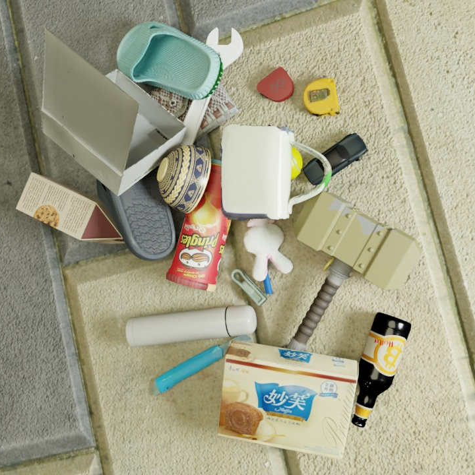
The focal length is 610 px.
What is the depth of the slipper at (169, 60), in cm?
103.4
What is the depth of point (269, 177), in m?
0.912
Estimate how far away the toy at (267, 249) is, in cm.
102.1
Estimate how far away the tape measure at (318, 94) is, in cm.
103.2
